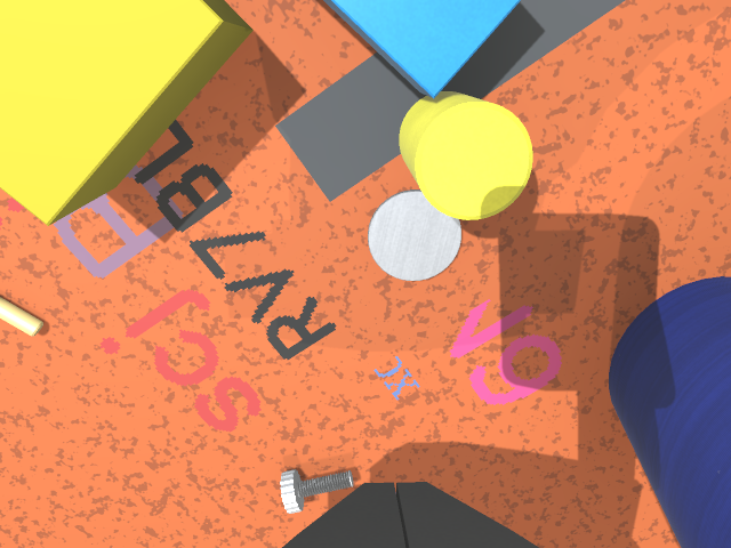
Does the cylinder located at <466, 154> appear deeper in the image than the coin located at <412, 236>?
No.
Does the spot at <2, 273> appear deeper in the image than the spot at <399, 470>?
No.
Does the bolt located at <310, 486> appear deeper in the image than the spot at <233, 95>?
Yes.
Does the spot at <111, 251> appear deeper in the image than the spot at <573, 502>?
No.
Does the spot at <523, 90> appear deeper in the image than the spot at <601, 426>?
No.
How far is the spot at <601, 426> from the coin located at <412, 236> (centimetres)?
8.5
